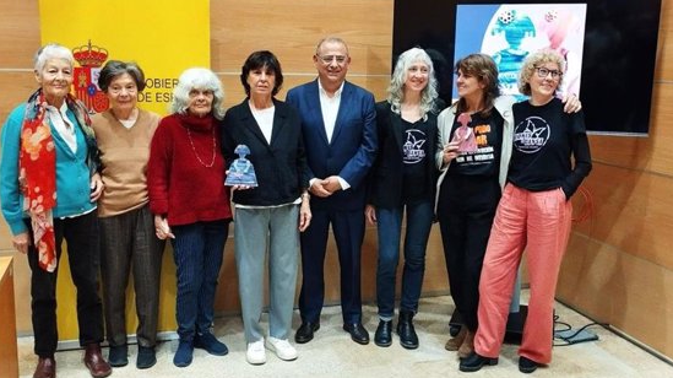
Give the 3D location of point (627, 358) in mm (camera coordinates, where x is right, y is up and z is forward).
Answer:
(1585, -925, 3566)

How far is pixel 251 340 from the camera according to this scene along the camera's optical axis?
3.46 m

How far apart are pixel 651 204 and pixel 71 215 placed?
303cm

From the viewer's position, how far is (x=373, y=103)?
3472mm

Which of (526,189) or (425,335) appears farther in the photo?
(425,335)

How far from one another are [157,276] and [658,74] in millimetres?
2883

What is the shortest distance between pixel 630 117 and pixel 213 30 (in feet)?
7.75

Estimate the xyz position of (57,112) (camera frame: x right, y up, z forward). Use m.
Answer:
(-1.27, 0.35, 2.96)

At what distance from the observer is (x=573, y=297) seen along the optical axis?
429 centimetres

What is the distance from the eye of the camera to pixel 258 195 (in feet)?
10.7

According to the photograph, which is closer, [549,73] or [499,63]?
[549,73]

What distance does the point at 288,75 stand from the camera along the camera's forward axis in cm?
394

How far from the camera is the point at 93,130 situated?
3.16 m

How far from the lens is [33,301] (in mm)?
3146

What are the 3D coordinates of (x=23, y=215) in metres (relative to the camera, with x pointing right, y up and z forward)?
(-1.41, -0.12, 2.97)

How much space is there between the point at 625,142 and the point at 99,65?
9.66 ft

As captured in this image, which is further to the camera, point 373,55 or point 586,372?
point 373,55

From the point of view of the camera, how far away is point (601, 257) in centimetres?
401

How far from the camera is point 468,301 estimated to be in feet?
11.2

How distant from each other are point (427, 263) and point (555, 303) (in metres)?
0.90

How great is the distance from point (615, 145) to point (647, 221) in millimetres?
487
